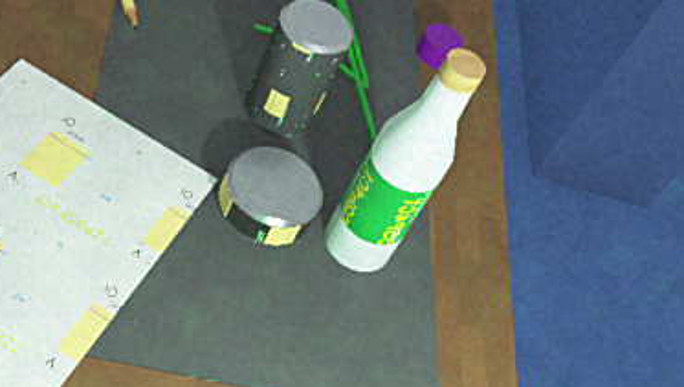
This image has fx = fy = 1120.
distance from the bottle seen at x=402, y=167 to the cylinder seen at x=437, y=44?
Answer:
31.3 centimeters
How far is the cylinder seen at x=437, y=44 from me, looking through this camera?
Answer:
114.3 centimeters
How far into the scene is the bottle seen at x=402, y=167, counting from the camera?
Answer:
86.4 centimeters
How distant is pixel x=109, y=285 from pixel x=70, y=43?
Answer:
26.4 centimeters
